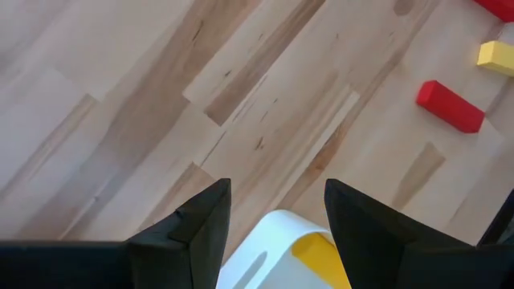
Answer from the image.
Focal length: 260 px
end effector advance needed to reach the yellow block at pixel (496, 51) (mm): 206
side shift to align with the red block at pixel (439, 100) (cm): right 17.7
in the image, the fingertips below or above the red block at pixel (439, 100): below
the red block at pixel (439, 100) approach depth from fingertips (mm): 172
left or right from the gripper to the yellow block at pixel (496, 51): right
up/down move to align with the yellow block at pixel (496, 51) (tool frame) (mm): up 57
